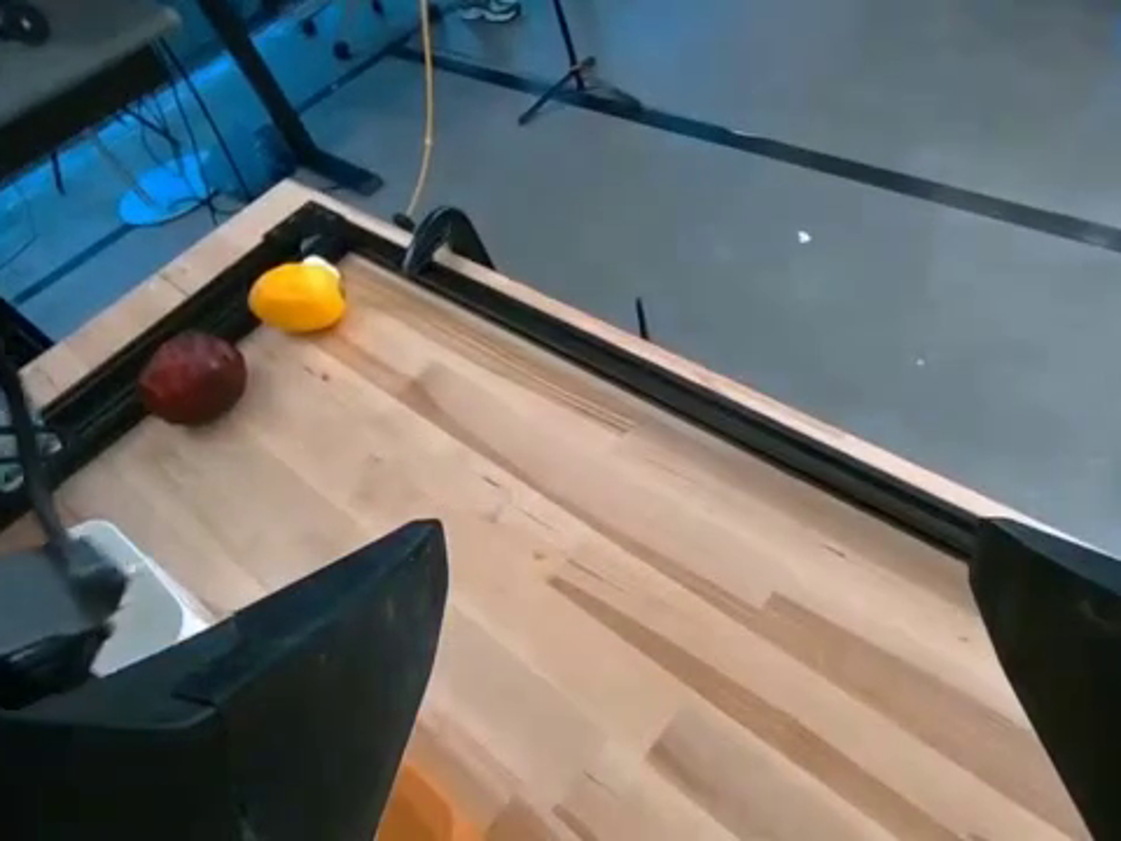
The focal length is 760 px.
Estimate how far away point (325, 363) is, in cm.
62.6
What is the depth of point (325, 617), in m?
0.073
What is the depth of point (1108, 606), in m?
0.080
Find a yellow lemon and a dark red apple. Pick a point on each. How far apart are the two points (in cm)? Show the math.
Yellow lemon: pixel (295, 302), depth ≈ 62.2 cm
Dark red apple: pixel (190, 384), depth ≈ 57.6 cm
Offset in the image plane ≈ 9.1 cm
Depth offset = 62.2 − 57.6 = 4.6 cm
Distance = √(offset in the image plane² + depth offset²) = √(9.1² + 4.6²) = 10.2 cm
